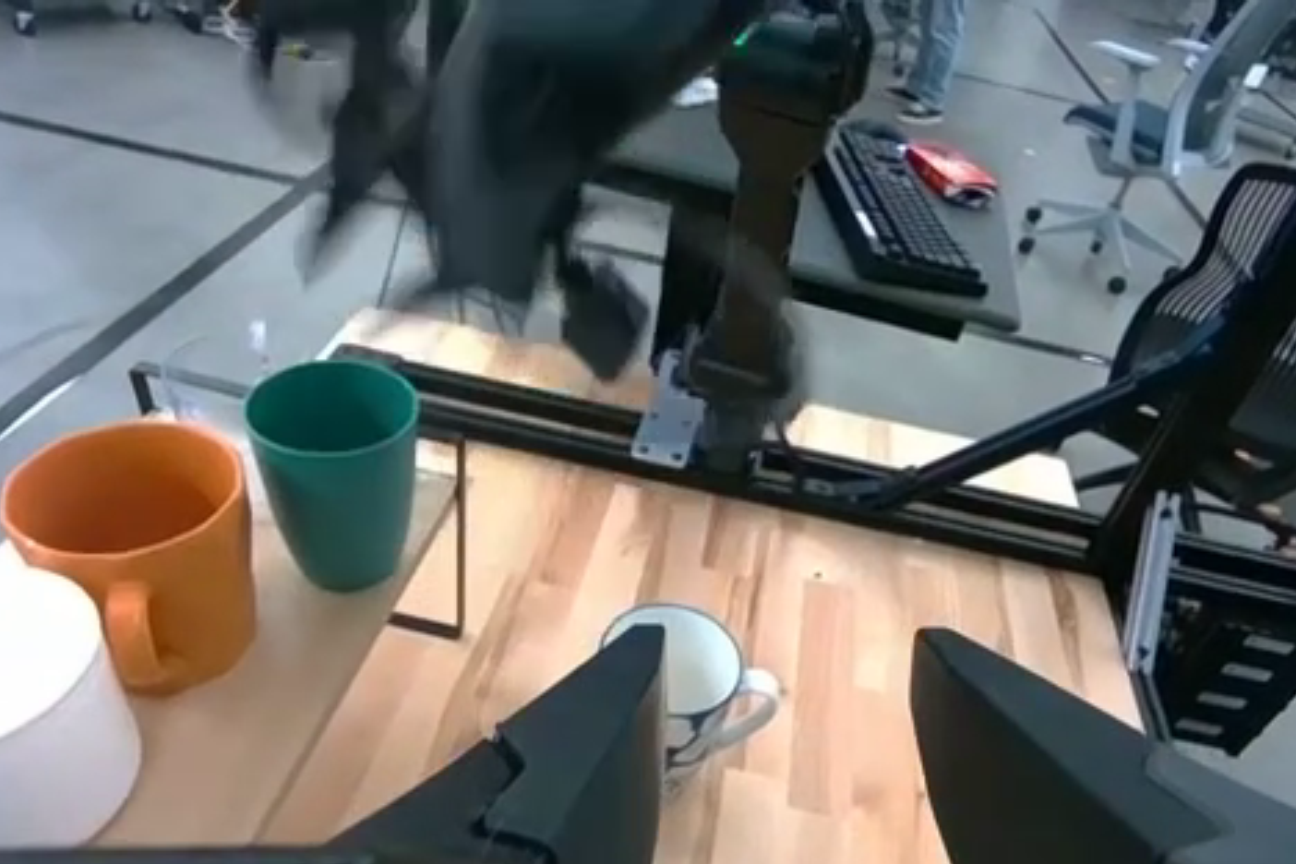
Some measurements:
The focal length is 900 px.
In this photo, which edge of the orange mug seen at (128, 516) faces toward the plain white mug seen at (707, 668): right or left? Format: JSON
=> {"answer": "right"}
If the orange mug seen at (128, 516) were pushed toward the right edge of the photo, would it get horizontally farther from the plain white mug seen at (707, 668)? Format: JSON
=> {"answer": "no"}
If this photo were flipped upside down, would the teal-green cup appear below the plain white mug seen at (707, 668)? Format: JSON
=> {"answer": "yes"}
With sorted(objs, key=lambda o: o.x), would the teal-green cup appear before or after a detection at the image's centre column? Format: JSON
=> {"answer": "before"}
For the quickest grab of the teal-green cup, should the gripper parked at the left or right edge of the picture be used? Format: JSON
=> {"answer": "left"}
